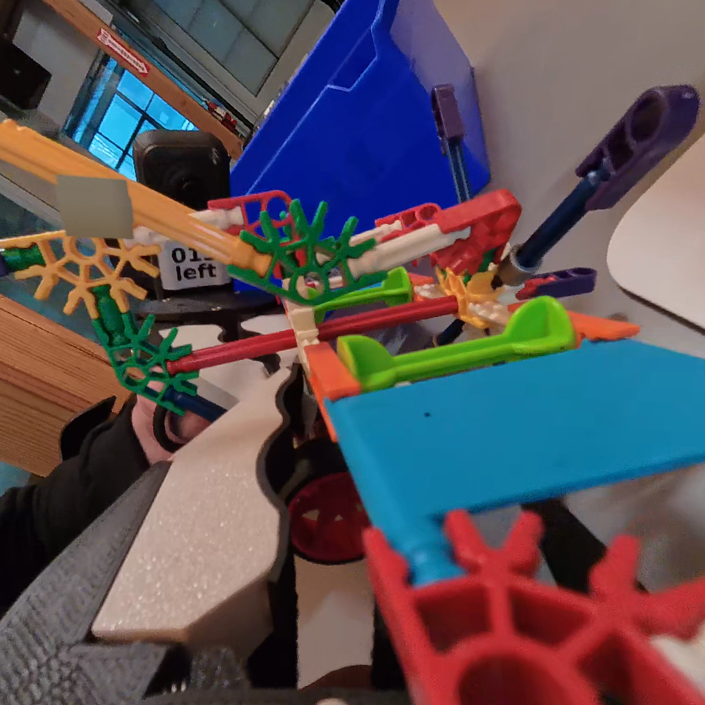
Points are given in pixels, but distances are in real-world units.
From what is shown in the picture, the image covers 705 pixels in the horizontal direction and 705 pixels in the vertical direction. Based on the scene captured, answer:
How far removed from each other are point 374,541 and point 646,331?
5.49 inches

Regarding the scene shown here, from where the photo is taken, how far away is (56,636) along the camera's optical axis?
0.055m

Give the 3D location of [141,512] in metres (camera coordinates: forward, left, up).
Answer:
(0.077, 0.038, -0.029)

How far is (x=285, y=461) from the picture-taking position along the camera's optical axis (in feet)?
0.342

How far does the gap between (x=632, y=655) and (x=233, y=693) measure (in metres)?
0.042

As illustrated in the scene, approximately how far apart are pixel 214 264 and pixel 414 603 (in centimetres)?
25.3

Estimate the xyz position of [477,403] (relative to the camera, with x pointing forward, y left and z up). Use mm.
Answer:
(77, -21, -9)

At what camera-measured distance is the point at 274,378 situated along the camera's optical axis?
122 millimetres

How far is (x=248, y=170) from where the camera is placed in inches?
19.35

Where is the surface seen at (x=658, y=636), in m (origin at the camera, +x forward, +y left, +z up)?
(0.041, -0.029, -0.027)

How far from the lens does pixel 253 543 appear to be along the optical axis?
7.1cm

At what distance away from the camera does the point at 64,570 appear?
0.214 feet

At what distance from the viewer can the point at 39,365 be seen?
65.5 cm

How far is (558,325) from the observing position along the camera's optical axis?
99 millimetres

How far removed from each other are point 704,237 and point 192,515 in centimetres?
17.2

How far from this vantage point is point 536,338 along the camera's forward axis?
0.101 metres
